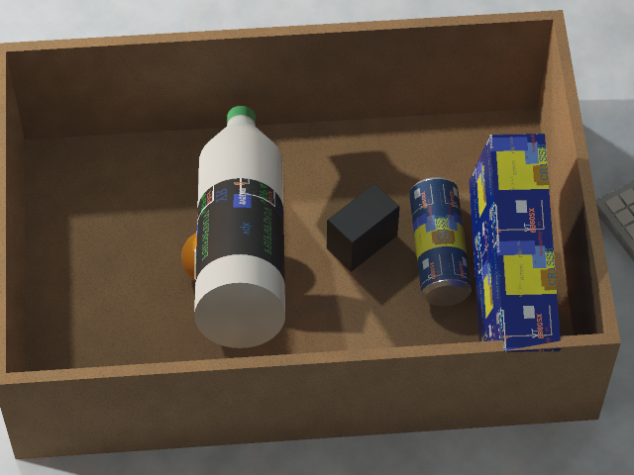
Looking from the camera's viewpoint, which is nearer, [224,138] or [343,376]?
[343,376]

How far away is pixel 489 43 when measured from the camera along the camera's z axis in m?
2.18

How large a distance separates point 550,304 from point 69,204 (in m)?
0.57

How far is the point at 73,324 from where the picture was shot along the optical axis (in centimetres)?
215.4

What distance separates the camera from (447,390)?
6.621 feet

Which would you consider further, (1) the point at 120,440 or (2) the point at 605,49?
(2) the point at 605,49

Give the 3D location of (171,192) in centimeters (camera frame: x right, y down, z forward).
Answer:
(-15.9, -4.9, 223.9)

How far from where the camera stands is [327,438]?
2.09 meters

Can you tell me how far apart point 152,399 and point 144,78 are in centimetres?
38.8

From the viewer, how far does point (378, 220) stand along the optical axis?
7.053ft

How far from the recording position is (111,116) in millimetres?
2246

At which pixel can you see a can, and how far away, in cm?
[440, 241], 214.7 cm

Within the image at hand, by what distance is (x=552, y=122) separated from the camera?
2204 millimetres

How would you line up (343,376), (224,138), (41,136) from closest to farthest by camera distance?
(343,376)
(224,138)
(41,136)

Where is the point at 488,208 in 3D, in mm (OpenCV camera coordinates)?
(171, -29, 2027)

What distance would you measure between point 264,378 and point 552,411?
0.31m

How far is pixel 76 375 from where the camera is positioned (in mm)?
1937

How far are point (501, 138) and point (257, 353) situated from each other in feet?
1.16
